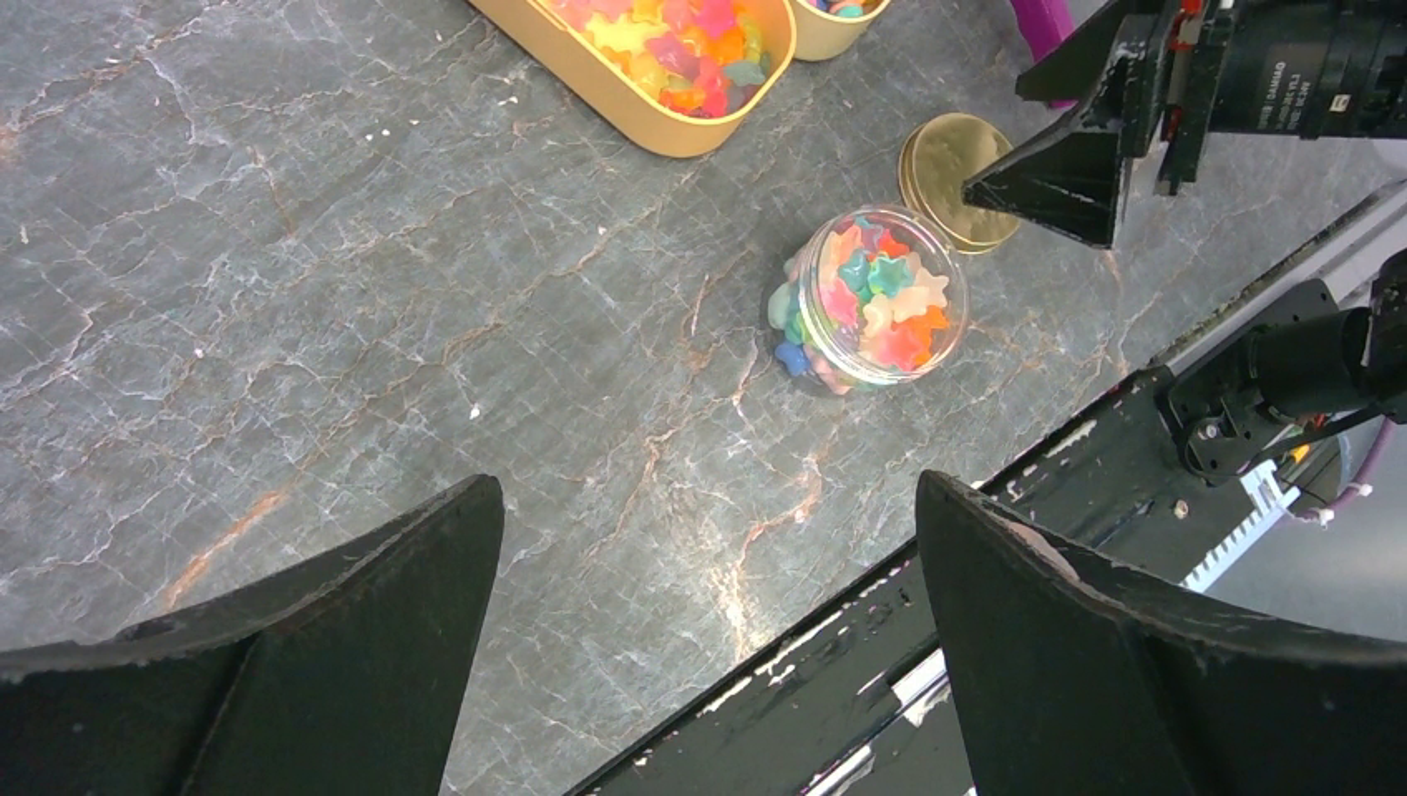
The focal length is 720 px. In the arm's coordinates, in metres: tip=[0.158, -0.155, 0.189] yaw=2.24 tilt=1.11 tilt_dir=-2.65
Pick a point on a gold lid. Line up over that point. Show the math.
Gold lid: at (954, 145)
Going straight down, the gripper lands at: (576, 519)
Offset right in the picture: about 0.211 m
Offset up in the picture: about 0.215 m
Picture right, in the arm's axes = (cos(yaw), sin(yaw)) = (cos(2.24), sin(2.24)) = (-0.620, 0.784)
Picture up, in the arm's axes = (-sin(yaw), cos(yaw)) = (-0.784, -0.620)
Move = offset right * picture right + offset up * picture up = 0.211 * (-0.620, 0.784) + 0.215 * (-0.784, -0.620) = (-0.299, 0.032) m
Target = tip + move = (0.158, -0.155) + (-0.299, 0.032) = (-0.141, -0.123) m
Distance to move = sqrt((-0.299)^2 + 0.032^2) = 0.301 m
Already lined up (within 0.02 m)? 0.301 >= 0.02, so no
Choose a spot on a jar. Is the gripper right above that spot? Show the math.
Jar: at (866, 310)
Going straight down, the gripper lands at: (576, 519)
Offset right in the picture: about 0.124 m
Offset up in the picture: about 0.093 m
Picture right, in the arm's axes = (cos(yaw), sin(yaw)) = (cos(2.24), sin(2.24)) = (-0.620, 0.784)
Picture up, in the arm's axes = (-sin(yaw), cos(yaw)) = (-0.784, -0.620)
Move = offset right * picture right + offset up * picture up = 0.124 * (-0.620, 0.784) + 0.093 * (-0.784, -0.620) = (-0.150, 0.040) m
Target = tip + move = (0.158, -0.155) + (-0.150, 0.040) = (0.008, -0.115) m
Distance to move = sqrt((-0.150)^2 + 0.040^2) = 0.155 m
Lined up (within 0.02 m)? 0.155 >= 0.02, so no
